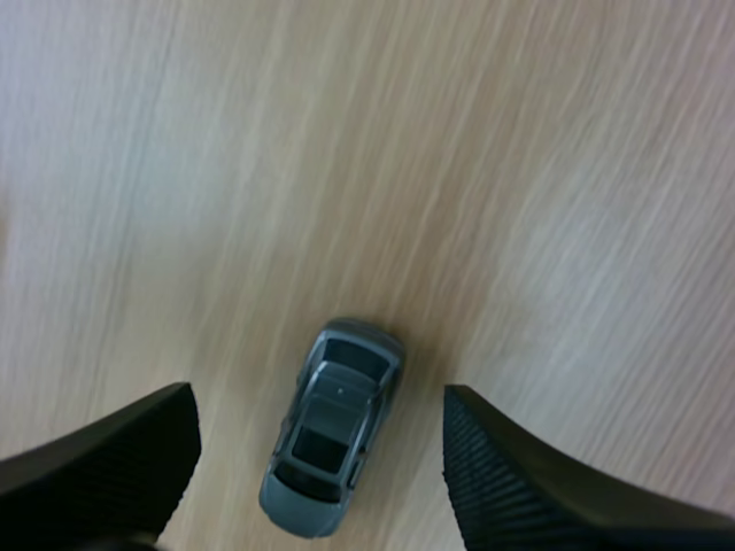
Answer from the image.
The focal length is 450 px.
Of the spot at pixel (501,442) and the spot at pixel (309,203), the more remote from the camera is the spot at pixel (309,203).
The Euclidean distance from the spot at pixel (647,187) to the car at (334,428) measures 3.9 inches.
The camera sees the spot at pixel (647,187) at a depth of 4.3 inches.
